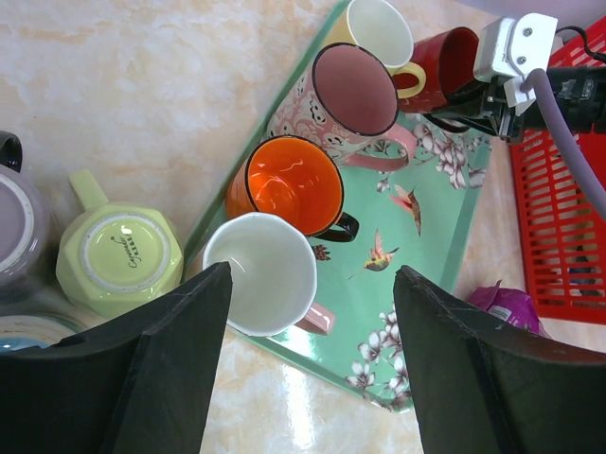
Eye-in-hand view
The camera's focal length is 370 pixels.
- Which side edge, left or right, would the green mug at 120,253 leave the frame through if it took the shortest horizontal path out?
[A] right [B] left
- [B]
- If the picture were reflected across its vertical centre line, is the purple packet at 509,305 then to the left or right of the black handle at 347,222?
[A] left [B] right
- [A]
- Hand placement for shoving the green mug at 120,253 toward the gripper: right or left side of it, from the camera's view?
[A] right [B] left
- [B]
- From the wrist camera's view, on which side of the gripper, left or right, could another object sit while sharing the purple packet at 509,305's side?
[A] left [B] right
- [B]
